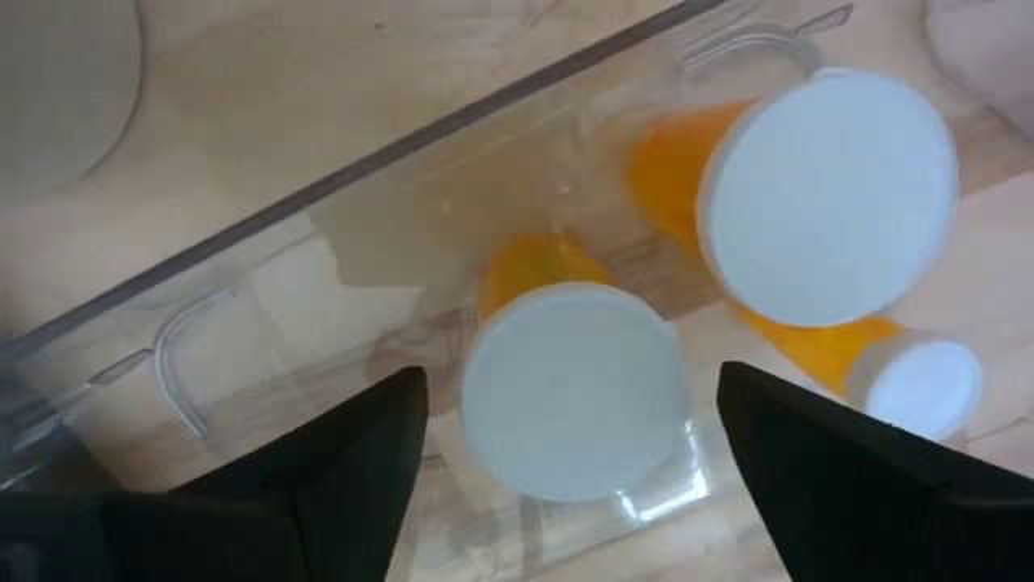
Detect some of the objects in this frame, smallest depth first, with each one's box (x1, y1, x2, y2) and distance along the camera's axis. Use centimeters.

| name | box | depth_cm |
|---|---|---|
| white round object | [698, 71, 958, 327] | 9.0 |
| white round object | [848, 336, 982, 441] | 11.1 |
| white round object | [0, 0, 142, 199] | 13.7 |
| clear plastic bin | [6, 2, 1034, 580] | 16.6 |

